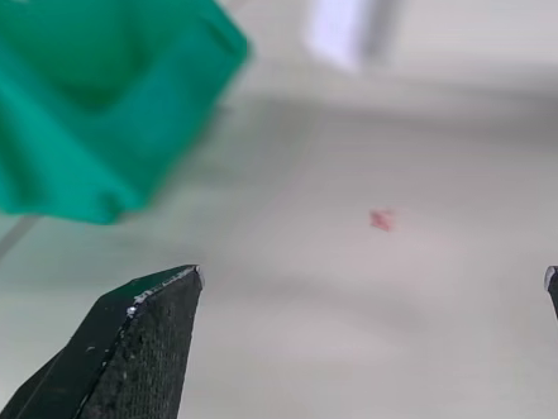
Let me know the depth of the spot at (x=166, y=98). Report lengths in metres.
Looks like 0.207 metres.
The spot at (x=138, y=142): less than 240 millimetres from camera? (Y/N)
Y
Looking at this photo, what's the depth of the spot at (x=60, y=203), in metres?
It's about 0.194 metres away.
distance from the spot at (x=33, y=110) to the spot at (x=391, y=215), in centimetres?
About 12.9 centimetres.
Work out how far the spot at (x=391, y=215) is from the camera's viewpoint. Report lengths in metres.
Looks like 0.198 metres.
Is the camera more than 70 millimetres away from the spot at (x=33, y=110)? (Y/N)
Y
